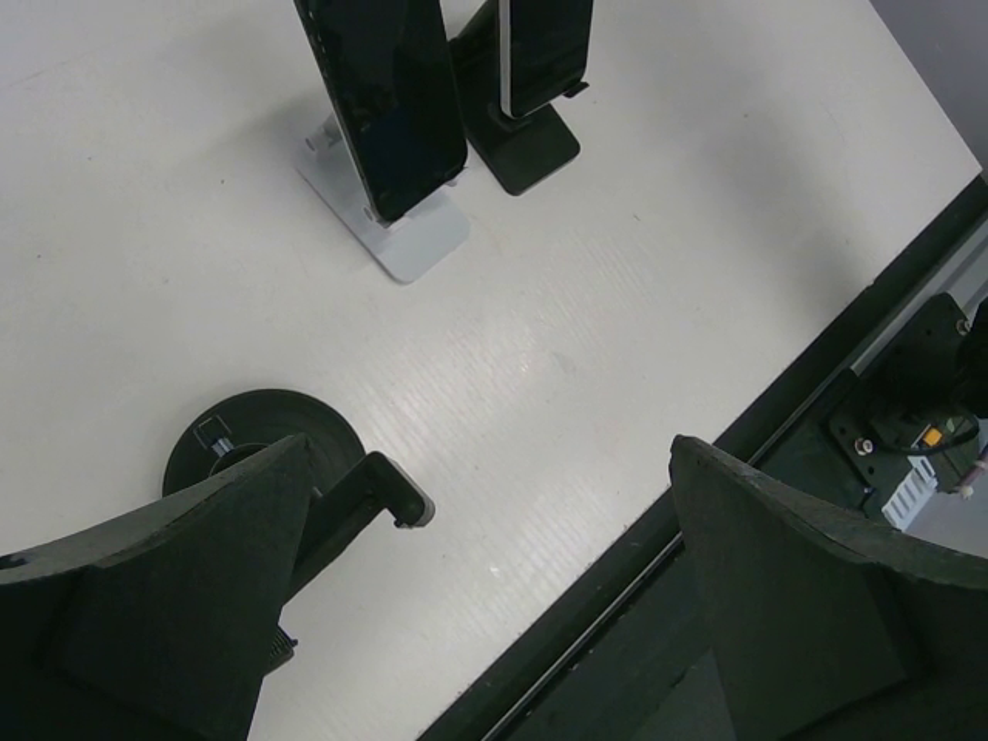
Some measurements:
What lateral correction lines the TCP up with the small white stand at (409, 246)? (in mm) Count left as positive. 57
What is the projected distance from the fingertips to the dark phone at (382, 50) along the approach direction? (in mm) 220
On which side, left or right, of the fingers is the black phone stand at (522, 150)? right
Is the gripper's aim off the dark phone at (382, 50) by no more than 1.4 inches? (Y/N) N
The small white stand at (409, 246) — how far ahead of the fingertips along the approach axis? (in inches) 9.4
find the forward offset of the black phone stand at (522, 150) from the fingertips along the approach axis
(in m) 0.322
